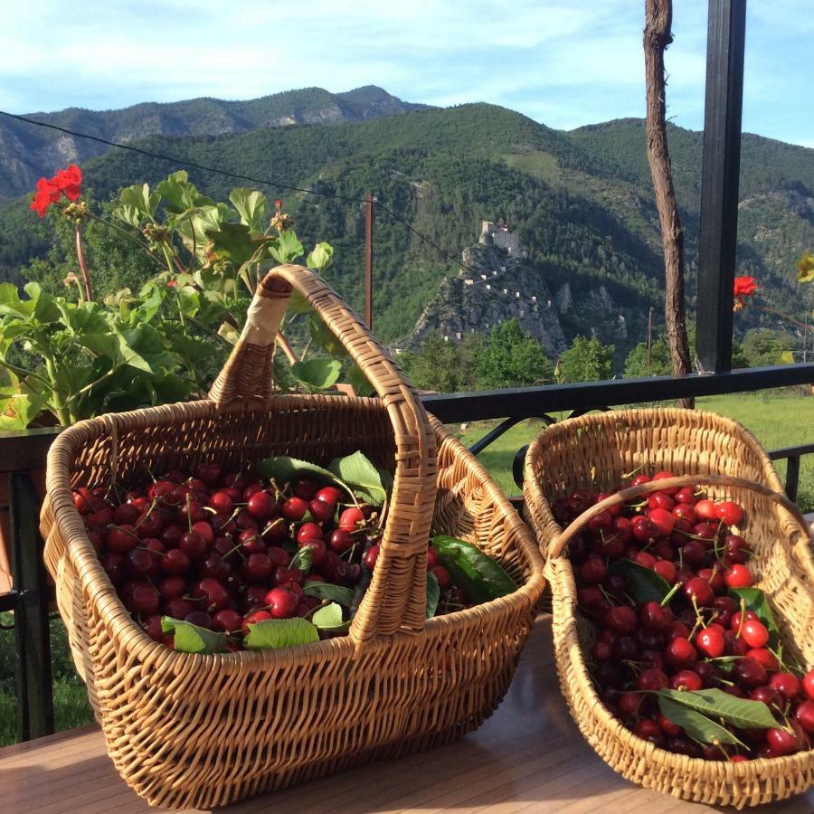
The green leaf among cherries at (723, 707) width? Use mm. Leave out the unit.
40
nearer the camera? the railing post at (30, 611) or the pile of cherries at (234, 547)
pile of cherries
